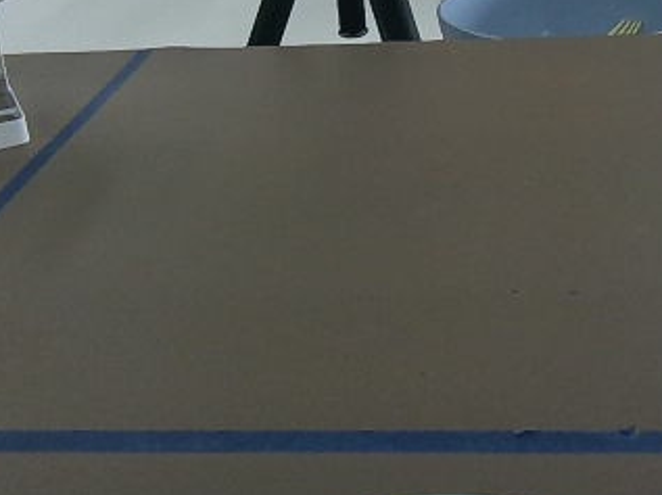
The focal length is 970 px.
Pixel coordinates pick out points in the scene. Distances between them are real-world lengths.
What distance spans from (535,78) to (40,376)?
0.343 metres

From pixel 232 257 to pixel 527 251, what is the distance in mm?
120

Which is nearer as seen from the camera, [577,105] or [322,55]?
[577,105]

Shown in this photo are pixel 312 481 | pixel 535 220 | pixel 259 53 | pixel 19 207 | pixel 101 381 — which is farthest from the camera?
pixel 259 53

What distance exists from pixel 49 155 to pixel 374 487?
305mm

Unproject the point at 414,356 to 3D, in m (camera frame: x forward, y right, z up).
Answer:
(0.335, 0.029, -0.037)

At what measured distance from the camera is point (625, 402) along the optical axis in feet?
0.996

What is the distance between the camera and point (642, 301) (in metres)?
0.350

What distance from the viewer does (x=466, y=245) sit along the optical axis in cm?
39.7

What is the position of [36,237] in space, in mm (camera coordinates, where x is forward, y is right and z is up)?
(435, -128, 5)

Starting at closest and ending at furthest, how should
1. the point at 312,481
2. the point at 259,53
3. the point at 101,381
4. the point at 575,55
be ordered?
the point at 312,481 < the point at 101,381 < the point at 575,55 < the point at 259,53

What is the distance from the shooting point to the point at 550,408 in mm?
304

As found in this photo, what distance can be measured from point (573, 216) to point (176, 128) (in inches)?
9.17

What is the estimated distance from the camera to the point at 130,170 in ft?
1.609

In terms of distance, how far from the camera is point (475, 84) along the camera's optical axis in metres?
0.561

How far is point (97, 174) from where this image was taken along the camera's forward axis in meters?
0.491

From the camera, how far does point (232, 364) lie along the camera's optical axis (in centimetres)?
33.9

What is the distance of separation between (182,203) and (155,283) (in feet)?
0.228

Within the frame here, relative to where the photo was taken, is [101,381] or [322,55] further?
[322,55]

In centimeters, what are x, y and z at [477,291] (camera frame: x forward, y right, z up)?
(36.7, 5.5, -1.6)

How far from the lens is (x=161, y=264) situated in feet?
1.327

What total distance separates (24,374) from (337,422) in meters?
0.114

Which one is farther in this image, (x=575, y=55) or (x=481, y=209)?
(x=575, y=55)
